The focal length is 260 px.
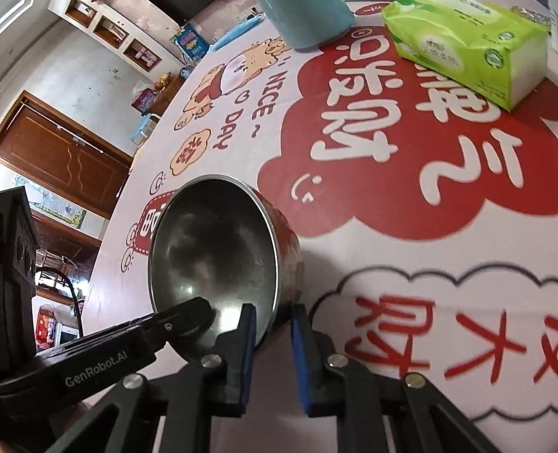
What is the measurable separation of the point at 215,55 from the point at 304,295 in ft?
2.274

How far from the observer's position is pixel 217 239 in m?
0.166

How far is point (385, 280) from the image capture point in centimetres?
13.9

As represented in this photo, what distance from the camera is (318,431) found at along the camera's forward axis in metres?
0.116

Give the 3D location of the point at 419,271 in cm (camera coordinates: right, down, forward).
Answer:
(8.1, 2.4, 12.9)

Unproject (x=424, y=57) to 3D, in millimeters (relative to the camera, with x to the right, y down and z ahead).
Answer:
(130, -154, 165)

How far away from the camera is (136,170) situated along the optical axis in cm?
50.4

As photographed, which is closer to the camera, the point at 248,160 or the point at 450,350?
the point at 450,350

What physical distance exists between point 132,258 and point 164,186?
12.0 cm

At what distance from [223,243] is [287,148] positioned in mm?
119

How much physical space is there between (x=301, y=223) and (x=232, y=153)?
0.144 meters

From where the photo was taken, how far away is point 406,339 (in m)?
0.117

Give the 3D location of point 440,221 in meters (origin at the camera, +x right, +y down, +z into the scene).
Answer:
(0.097, -0.005, 0.133)

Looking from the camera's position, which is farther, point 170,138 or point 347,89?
point 170,138

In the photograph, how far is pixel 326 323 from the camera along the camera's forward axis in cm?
14.7

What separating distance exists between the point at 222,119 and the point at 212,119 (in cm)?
3.4

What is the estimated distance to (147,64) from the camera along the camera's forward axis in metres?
2.036

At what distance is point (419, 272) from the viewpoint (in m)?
0.129

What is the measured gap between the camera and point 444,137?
0.150m

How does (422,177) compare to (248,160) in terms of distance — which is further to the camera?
(248,160)

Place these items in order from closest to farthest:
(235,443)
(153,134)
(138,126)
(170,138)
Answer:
1. (235,443)
2. (170,138)
3. (153,134)
4. (138,126)

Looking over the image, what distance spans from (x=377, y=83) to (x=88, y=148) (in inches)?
147.62

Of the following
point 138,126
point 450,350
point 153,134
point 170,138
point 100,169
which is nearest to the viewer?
point 450,350
